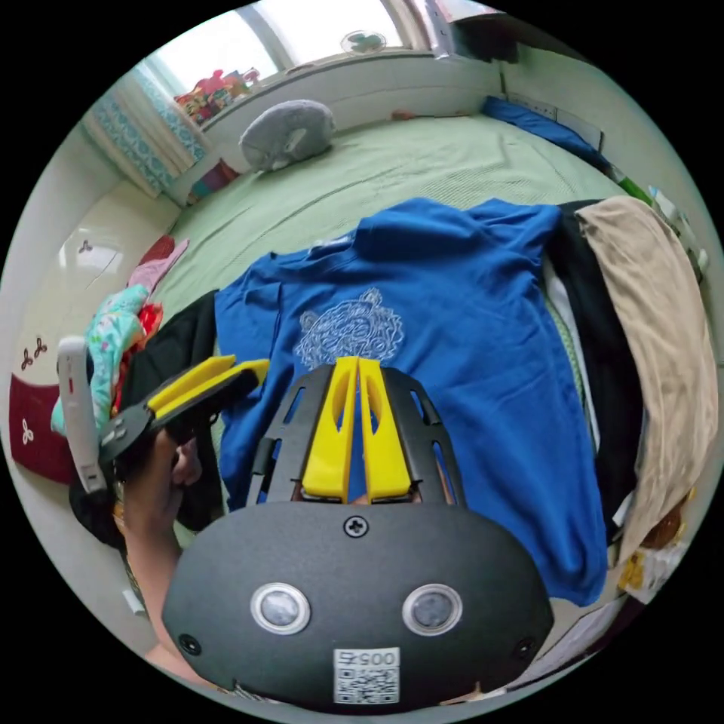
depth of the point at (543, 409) Roughly 15.3 cm from the viewpoint.
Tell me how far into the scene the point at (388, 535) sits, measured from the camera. Maybe 4.3 cm.
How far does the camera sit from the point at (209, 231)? That's 55.1 cm.
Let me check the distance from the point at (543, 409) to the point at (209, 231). Looks like 97.2 cm.
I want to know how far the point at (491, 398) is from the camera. Depth: 17.4 cm.
